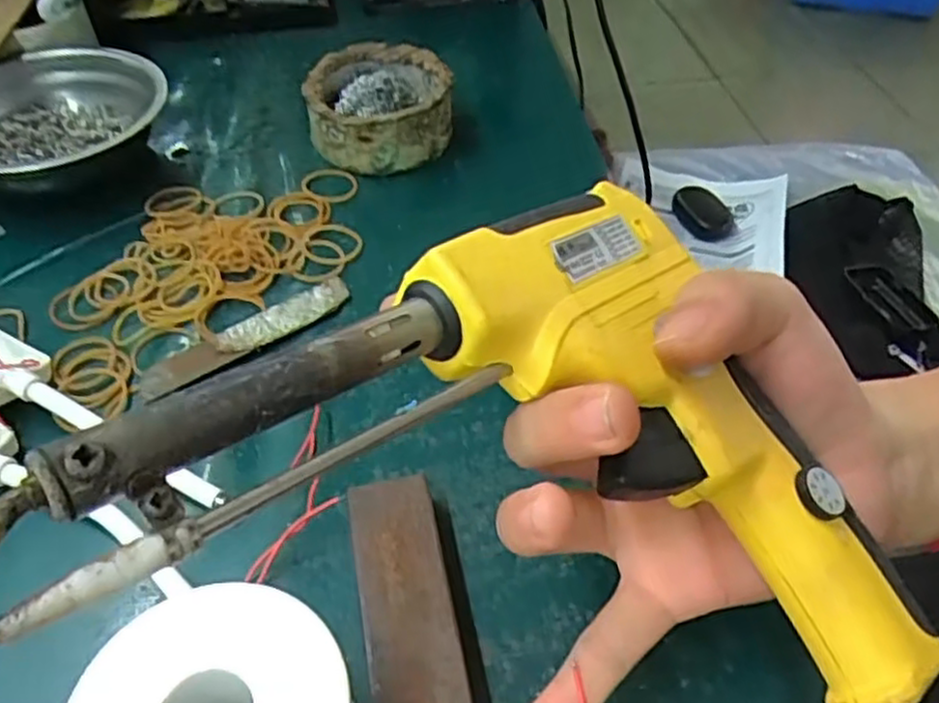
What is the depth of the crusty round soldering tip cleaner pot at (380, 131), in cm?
42.9
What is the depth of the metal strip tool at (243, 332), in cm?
34.0
